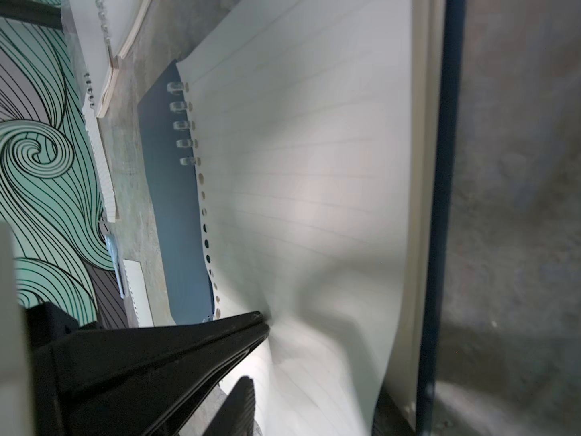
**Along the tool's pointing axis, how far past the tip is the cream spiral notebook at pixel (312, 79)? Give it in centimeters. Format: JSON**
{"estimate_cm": 3.2}

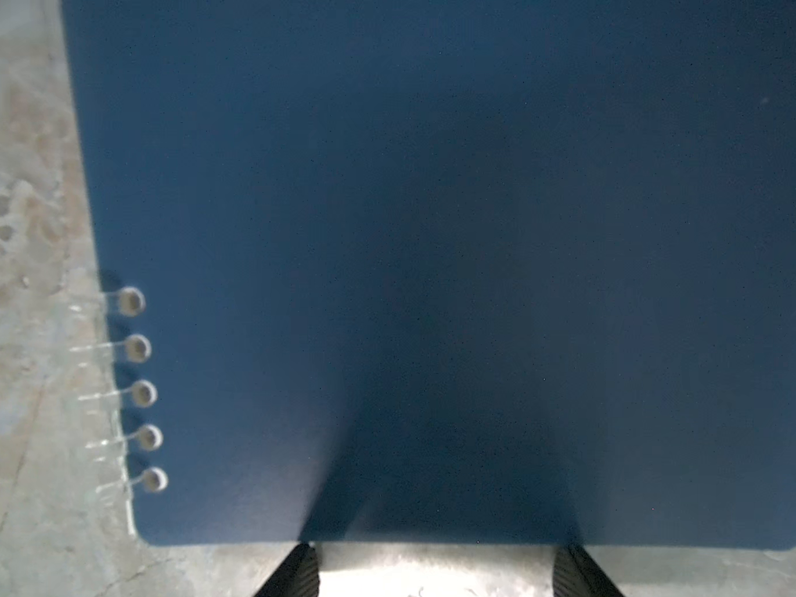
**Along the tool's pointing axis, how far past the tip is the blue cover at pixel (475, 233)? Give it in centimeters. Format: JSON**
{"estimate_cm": 2.4}

